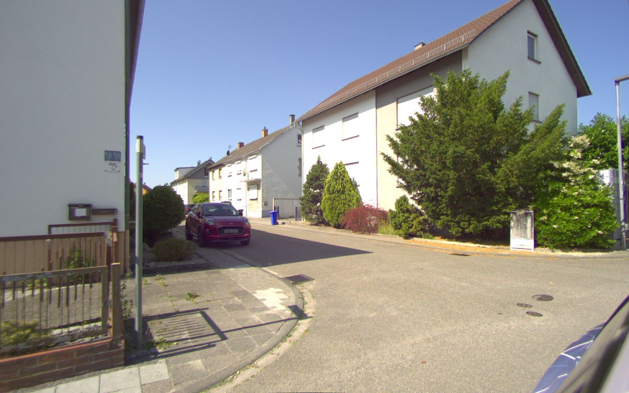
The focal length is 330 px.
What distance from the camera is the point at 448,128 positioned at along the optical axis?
32.3ft

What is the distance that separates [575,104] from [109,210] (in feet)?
71.7

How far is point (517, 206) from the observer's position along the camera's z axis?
38.5 feet

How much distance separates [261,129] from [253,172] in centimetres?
864

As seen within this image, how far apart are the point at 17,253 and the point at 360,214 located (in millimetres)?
12513

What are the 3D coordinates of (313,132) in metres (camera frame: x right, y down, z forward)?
(0.19, -4.07, 22.95)

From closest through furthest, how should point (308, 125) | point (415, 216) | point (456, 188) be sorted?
point (456, 188)
point (415, 216)
point (308, 125)

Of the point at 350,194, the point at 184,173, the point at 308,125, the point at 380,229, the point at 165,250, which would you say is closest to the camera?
the point at 165,250

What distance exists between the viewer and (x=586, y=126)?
16.4 meters

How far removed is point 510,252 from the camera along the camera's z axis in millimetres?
9050

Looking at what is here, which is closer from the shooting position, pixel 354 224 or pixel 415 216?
pixel 415 216

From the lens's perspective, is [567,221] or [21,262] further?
[567,221]

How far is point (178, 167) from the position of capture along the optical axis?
75.3 m

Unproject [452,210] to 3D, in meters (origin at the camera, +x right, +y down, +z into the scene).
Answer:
(4.79, 0.56, 10.96)

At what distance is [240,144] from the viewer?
46.8m

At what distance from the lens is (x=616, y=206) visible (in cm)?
929

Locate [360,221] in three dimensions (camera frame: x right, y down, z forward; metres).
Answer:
(2.37, 1.29, 15.36)

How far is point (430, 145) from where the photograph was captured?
10.5 m

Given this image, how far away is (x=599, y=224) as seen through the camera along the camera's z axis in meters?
9.08

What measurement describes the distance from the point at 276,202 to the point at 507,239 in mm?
20312

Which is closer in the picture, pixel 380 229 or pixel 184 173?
pixel 380 229

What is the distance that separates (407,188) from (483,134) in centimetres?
326

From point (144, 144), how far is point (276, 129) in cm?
3467
